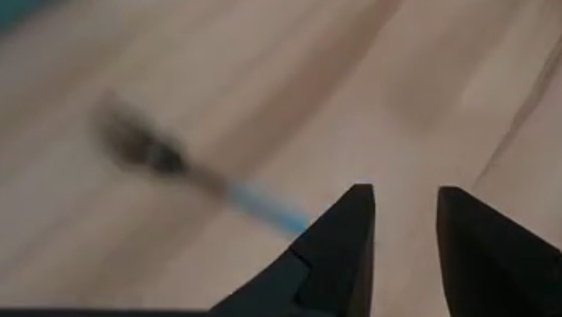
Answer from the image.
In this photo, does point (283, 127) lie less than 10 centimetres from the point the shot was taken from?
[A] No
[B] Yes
A

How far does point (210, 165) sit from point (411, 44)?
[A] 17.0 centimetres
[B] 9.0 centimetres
A

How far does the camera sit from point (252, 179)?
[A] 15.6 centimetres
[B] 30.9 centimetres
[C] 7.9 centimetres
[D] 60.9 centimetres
B

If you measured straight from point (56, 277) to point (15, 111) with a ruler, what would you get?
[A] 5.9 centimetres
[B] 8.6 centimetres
B

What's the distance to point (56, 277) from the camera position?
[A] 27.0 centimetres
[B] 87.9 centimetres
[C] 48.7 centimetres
A

